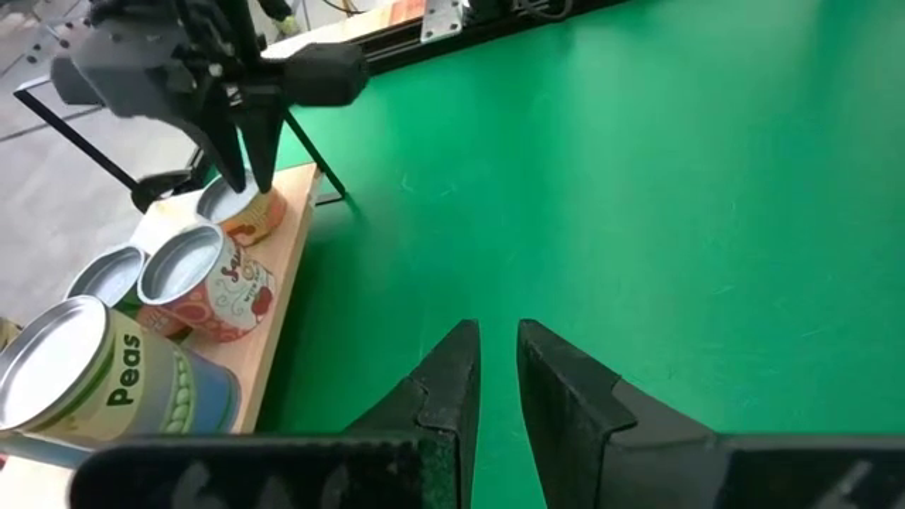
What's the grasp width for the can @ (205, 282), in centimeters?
5.7 cm

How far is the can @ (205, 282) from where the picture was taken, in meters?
0.280 m

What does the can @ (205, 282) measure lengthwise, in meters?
0.083 m

